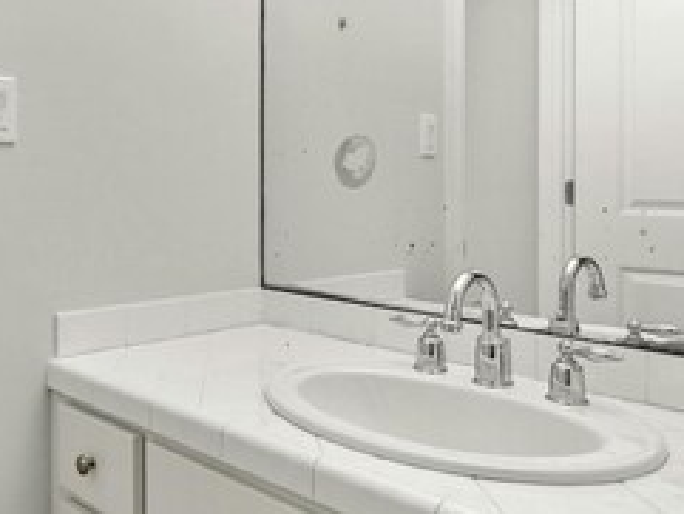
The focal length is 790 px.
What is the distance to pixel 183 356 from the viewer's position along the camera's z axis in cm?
136

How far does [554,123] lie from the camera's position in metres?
1.36

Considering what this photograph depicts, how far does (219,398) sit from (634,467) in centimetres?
50

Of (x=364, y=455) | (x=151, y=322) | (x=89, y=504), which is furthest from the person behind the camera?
(x=151, y=322)

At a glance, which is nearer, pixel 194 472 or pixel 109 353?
pixel 194 472

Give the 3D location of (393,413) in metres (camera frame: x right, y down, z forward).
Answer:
(0.06, 0.24, 1.29)

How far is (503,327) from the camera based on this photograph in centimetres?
134

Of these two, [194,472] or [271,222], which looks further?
[271,222]

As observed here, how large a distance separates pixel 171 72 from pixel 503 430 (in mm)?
840

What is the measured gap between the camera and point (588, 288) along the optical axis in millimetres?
1293

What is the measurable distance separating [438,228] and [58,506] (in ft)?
2.71

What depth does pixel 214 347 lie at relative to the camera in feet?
4.75

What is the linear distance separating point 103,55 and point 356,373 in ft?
2.27

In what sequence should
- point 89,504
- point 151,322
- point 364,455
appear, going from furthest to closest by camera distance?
point 151,322 > point 89,504 > point 364,455

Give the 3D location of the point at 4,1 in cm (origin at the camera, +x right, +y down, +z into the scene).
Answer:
(-54, -41, 117)

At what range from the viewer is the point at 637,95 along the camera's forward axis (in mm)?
1271

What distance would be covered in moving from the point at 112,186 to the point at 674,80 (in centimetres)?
88

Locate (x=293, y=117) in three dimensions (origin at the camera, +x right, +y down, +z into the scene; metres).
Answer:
(-0.11, -0.29, 1.65)

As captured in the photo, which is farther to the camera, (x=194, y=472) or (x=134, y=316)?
(x=134, y=316)

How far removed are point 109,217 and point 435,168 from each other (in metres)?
0.60

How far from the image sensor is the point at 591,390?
4.22 ft

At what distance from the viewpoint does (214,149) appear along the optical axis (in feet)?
5.16

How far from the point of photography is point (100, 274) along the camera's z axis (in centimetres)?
136
